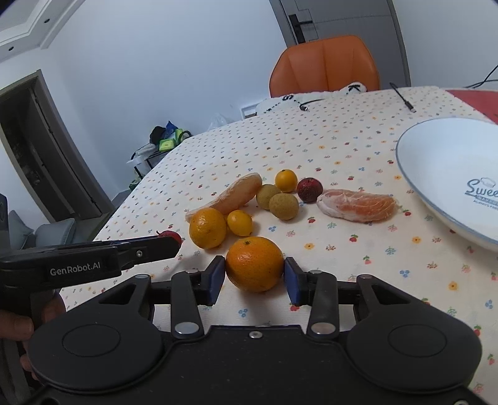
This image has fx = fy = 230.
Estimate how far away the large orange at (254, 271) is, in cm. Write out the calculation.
True span ≈ 3.4 cm
Edge pixels: (254, 236), (254, 292)
Span in pixels = 292 − 236 = 56 px
Distance = focal length × true span / span in pixels = 230 × 3.4 / 56 = 14.0 cm
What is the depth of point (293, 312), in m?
0.143
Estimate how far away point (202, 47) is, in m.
1.443
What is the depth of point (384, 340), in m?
0.046
